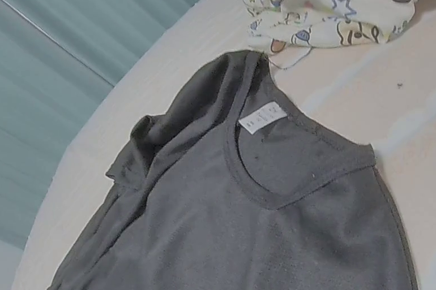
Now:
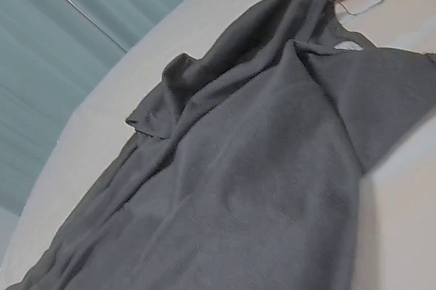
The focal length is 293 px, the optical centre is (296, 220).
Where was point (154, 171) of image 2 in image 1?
[131, 219]
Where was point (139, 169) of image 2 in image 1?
[119, 218]
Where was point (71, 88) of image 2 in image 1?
[62, 124]
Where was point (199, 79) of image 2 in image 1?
[162, 137]
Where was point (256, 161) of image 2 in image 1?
[200, 215]
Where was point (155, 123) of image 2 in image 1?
[130, 176]
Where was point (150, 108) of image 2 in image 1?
[124, 163]
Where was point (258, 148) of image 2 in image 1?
[201, 204]
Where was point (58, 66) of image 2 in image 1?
[48, 103]
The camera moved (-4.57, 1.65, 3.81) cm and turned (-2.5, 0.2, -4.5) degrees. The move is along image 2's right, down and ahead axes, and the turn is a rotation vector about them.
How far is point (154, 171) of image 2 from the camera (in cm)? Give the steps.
In image 1: (131, 219)
Lens distortion: too large to triangulate
Estimated depth ≈ 23.3 cm
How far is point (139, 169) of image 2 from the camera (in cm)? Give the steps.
In image 1: (119, 218)
Lens distortion: too large to triangulate
Estimated depth ≈ 24.6 cm
